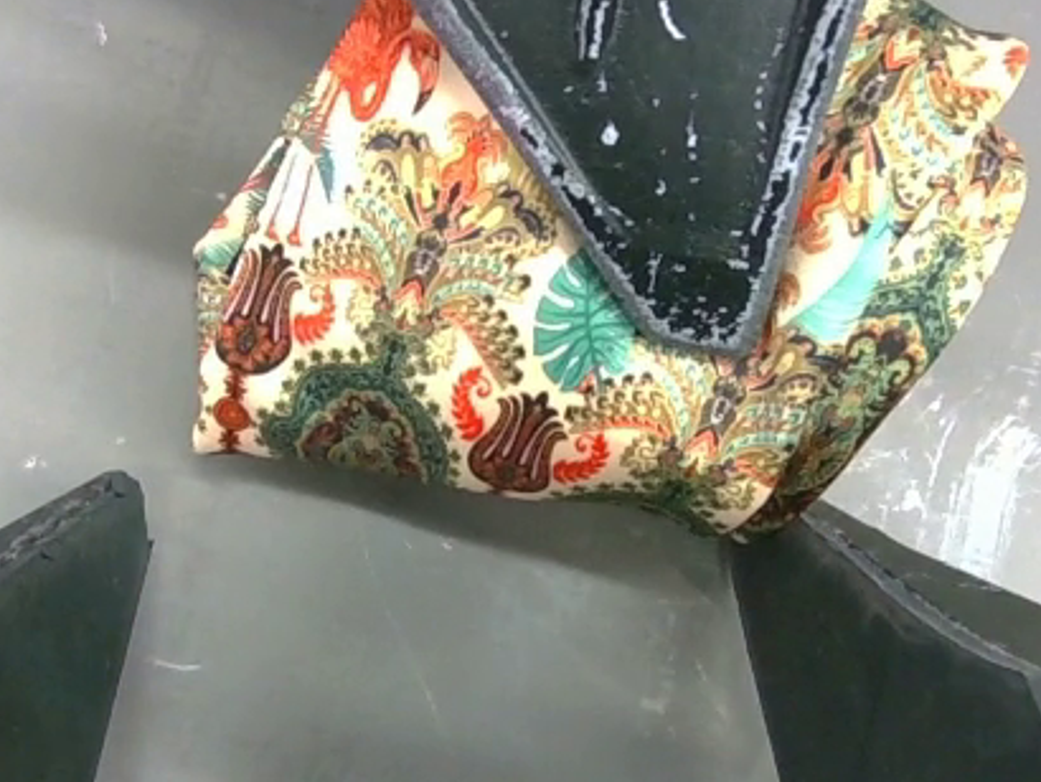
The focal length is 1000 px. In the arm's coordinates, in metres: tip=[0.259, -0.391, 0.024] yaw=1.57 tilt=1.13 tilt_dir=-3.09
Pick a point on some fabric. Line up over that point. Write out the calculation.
Fabric: pixel (407, 321)
Spot straight below the gripper: (430, 494)
Offset right in the picture ≈ 0.002 m
Offset up in the picture ≈ 0.015 m
Picture right, in the arm's axes = (cos(yaw), sin(yaw)) = (cos(1.57), sin(1.57)) = (0.001, 1.000)
Picture up, in the arm's axes = (-sin(yaw), cos(yaw)) = (-1.000, 0.001)
Move = offset right × picture right + offset up × picture up = 0.002 × (0.001, 1.000) + 0.015 × (-1.000, 0.001) = (-0.015, 0.002) m
Goal = tip + move = (0.259, -0.391) + (-0.015, 0.002) = (0.244, -0.389) m
Distance to move = √((-0.015)² + 0.002²) = 0.015 m
Lined up before the move (within 0.02 m)? 0.015 < 0.02, so yes
